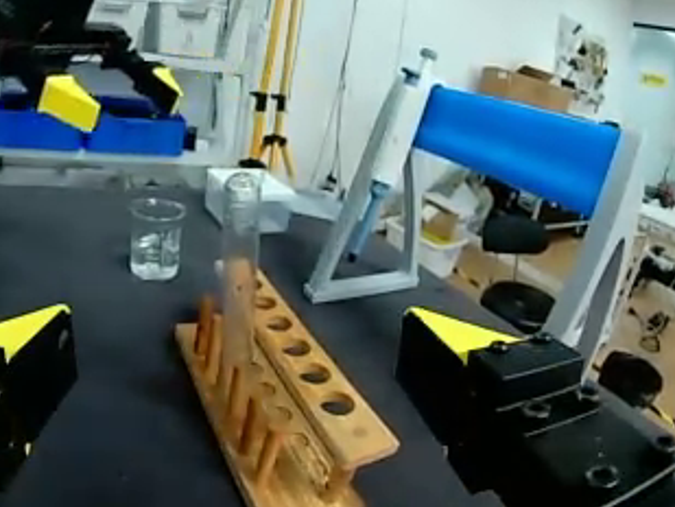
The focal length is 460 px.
Which is the more faraway one, point [324, 169] or point [223, 420]?
Point [324, 169].
At what distance from the camera does point [215, 331] appear?
About 35.2 cm.
Given point [346, 16] and point [542, 407], return the one farther from the camera.
Point [346, 16].
Less than 30 cm between the lens and point [132, 372]? Answer yes or no.
No.
